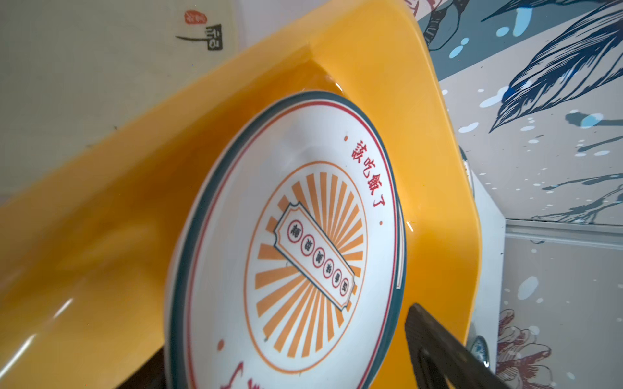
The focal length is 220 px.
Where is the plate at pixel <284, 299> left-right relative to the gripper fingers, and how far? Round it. Left 0.01m
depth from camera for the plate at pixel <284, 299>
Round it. 0.10m
